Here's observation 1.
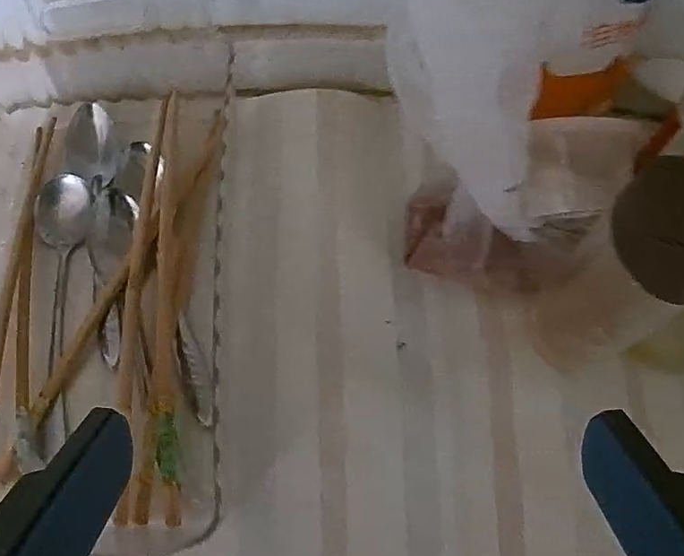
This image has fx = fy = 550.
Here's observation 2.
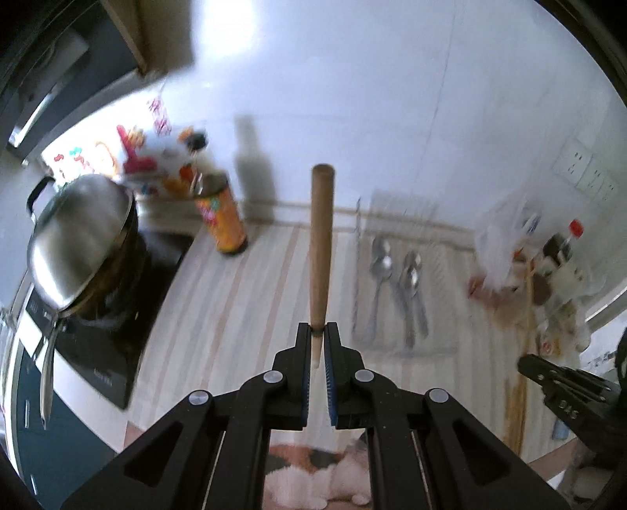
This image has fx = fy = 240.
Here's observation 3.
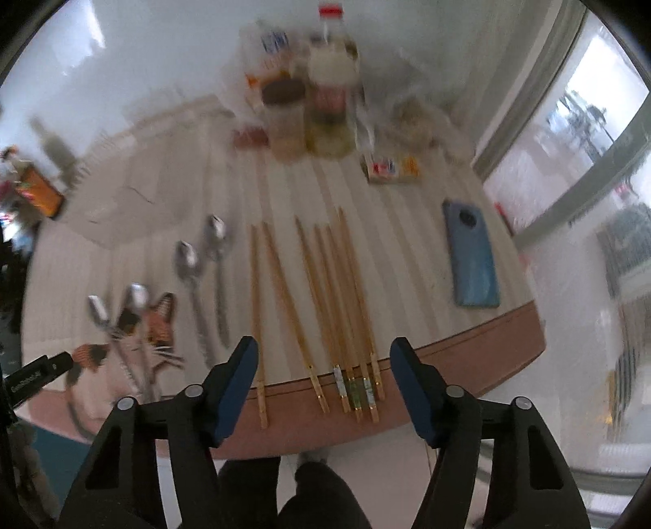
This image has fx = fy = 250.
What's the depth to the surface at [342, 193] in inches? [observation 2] about 16 inches
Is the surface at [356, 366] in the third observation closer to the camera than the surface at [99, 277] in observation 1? yes
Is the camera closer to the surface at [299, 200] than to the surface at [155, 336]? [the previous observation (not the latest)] no
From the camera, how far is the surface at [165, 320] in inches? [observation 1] about 10 inches
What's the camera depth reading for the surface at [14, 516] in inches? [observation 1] about 3 inches
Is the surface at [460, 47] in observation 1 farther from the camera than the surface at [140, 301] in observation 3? no
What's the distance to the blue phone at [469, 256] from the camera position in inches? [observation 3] about 11 inches
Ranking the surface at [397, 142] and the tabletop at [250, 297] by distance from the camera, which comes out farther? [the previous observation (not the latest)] the tabletop at [250, 297]
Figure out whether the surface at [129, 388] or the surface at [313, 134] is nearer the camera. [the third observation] the surface at [129, 388]
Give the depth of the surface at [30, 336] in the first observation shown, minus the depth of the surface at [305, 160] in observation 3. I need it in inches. -2 inches
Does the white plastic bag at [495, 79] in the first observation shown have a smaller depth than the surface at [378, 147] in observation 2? yes
